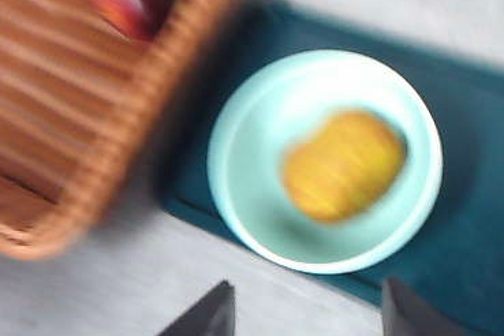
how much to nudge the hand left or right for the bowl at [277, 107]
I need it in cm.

1.7 centimetres to the left

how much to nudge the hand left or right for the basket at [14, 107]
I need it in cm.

21.0 centimetres to the left

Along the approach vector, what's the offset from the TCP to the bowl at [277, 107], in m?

0.242 metres

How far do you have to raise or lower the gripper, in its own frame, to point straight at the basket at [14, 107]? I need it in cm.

5.8 centimetres down

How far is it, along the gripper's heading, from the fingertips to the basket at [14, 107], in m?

0.322 metres

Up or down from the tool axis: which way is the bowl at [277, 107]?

down

